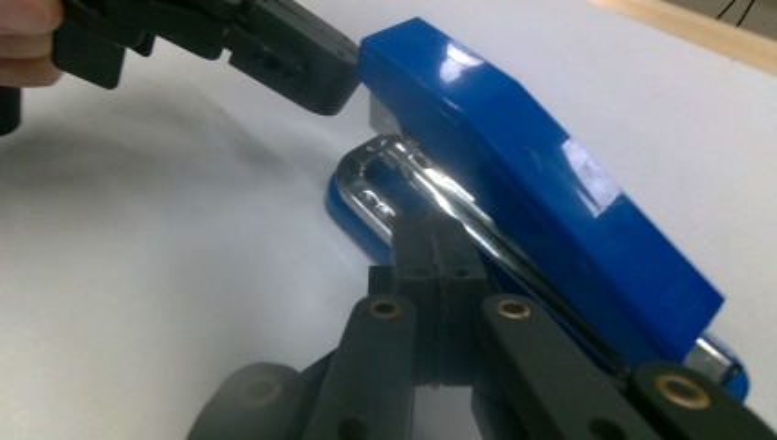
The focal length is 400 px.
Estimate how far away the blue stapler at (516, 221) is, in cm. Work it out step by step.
Actual size ≈ 12.3 cm
Edge pixels: (372, 120), (746, 381)
Size in the image = √((746 - 372)² + (381 - 120)²) = 456 px
Distance from the camera = focal length · actual size / size in the image = 400 · 12.3 / 456 = 10.8 cm
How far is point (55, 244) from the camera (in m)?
0.14
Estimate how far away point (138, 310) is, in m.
0.12
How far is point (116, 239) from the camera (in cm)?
14.0
